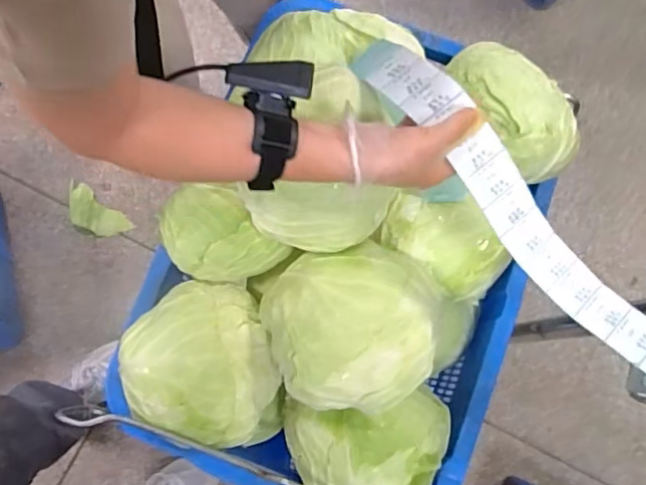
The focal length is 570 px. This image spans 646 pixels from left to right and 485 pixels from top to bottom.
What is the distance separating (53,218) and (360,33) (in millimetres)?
862

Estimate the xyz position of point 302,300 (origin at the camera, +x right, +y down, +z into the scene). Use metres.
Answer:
(-0.023, 0.064, 0.615)

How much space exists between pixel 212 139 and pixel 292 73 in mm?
93

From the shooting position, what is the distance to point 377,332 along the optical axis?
599 mm

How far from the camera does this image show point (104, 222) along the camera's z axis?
1264 mm

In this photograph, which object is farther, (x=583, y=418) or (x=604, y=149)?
(x=604, y=149)

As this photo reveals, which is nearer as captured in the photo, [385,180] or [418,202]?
[385,180]

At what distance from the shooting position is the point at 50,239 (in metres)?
1.253

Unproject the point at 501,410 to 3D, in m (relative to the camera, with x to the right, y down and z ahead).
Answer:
(0.375, 0.355, 1.209)

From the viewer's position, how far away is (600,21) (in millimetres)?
1451

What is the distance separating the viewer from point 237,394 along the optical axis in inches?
24.44

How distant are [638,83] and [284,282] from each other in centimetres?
114.2

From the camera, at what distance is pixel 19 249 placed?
4.074 feet

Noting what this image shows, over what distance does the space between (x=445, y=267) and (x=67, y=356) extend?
2.881 feet

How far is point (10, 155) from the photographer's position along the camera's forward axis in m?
1.304

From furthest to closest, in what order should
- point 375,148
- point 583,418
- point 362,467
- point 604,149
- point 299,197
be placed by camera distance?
point 604,149, point 583,418, point 362,467, point 299,197, point 375,148

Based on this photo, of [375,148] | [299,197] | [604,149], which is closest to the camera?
[375,148]

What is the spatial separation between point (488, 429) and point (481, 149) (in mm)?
855

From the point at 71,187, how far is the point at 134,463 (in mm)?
614

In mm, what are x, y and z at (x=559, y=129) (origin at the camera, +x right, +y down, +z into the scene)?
(289, -138, 713)

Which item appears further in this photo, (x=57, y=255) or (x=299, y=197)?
(x=57, y=255)

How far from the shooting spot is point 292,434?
2.263 feet

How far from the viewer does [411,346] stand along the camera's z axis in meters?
0.603
